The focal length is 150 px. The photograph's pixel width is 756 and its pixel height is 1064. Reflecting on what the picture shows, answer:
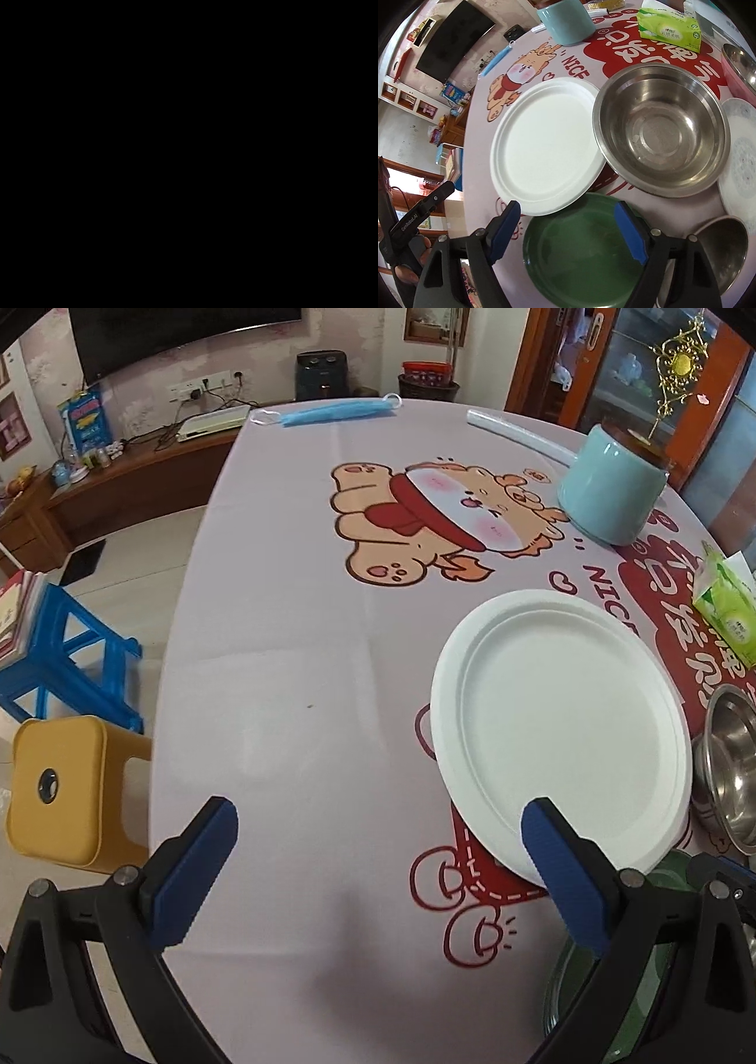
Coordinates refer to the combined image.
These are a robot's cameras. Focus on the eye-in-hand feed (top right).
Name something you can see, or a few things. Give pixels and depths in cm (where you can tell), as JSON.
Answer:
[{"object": "patterned white plate", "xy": [741, 154]}, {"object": "steel bowl", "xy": [661, 132], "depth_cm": 14.0}, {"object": "green plate", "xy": [583, 255], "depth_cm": 14.4}, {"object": "green tissue pack", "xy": [669, 29]}, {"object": "pink bowl", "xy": [732, 72]}]

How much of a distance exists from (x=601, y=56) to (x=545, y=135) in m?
0.18

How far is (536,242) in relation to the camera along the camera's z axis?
174mm

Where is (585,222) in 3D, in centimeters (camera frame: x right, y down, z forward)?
(1.9, 6.8, 15.4)

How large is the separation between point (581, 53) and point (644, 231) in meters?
0.31

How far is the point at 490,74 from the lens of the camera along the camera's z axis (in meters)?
0.42

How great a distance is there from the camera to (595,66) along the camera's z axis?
20.5 cm

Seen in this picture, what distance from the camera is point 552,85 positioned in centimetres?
22.7

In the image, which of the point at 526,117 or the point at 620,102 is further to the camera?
the point at 526,117

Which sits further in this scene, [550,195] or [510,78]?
[510,78]

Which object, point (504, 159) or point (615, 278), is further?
point (504, 159)

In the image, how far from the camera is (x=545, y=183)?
0.19 m

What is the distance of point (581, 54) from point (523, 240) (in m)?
0.35

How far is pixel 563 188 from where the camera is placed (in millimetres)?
173

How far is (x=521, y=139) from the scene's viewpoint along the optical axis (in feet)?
0.78

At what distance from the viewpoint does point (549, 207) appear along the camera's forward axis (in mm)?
167

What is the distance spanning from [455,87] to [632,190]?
235.6 cm

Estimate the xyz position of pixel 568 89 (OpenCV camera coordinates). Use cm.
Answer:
(0.0, -11.9, 21.3)
